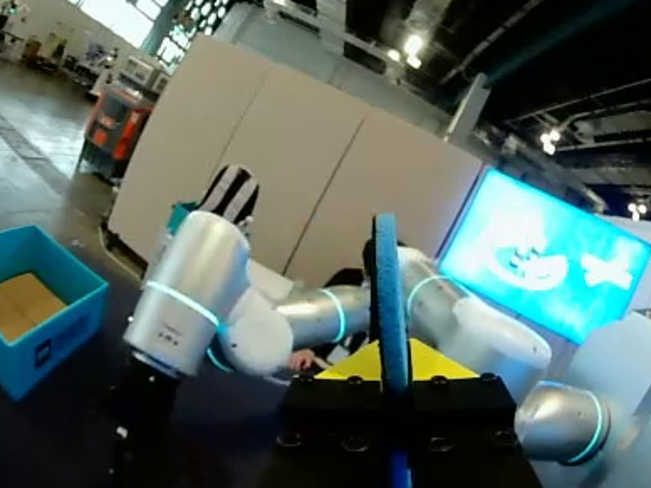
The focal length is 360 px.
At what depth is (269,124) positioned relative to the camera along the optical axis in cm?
227.8

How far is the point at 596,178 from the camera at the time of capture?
5734mm

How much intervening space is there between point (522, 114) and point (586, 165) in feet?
5.84

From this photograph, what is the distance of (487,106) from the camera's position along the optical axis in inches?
259.74

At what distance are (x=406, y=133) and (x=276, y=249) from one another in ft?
3.65

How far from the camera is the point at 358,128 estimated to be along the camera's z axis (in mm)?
2145

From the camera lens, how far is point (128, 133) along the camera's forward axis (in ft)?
11.97

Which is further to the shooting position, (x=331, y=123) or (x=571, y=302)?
(x=331, y=123)

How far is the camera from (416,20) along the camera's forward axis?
17.836ft

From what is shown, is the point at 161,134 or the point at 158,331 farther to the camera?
the point at 161,134

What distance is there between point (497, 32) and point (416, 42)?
1.79 m

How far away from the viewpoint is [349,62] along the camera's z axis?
7.35 meters

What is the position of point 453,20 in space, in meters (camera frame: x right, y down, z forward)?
(2.154, -4.015, 5.154)

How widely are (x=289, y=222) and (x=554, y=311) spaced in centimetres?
165.0

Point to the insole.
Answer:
(385,297)

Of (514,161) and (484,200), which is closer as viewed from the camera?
(484,200)

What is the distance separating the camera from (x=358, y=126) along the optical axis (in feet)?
7.04

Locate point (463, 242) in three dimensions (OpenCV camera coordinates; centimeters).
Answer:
(75.1, -0.1, 183.6)
